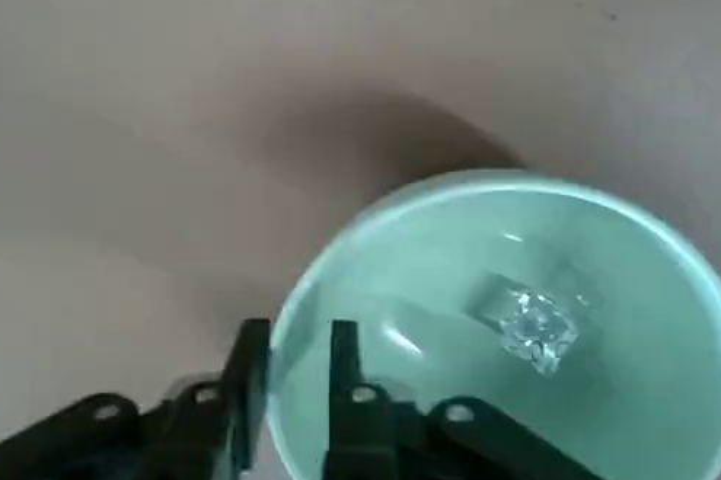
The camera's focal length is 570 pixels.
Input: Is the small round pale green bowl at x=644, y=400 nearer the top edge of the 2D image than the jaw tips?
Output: No.
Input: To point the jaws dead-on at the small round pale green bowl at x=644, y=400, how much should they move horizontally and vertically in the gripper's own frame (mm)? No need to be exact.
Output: Right: 100 millimetres, then down: 19 millimetres.
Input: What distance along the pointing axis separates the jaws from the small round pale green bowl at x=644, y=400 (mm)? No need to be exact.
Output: 9 millimetres.
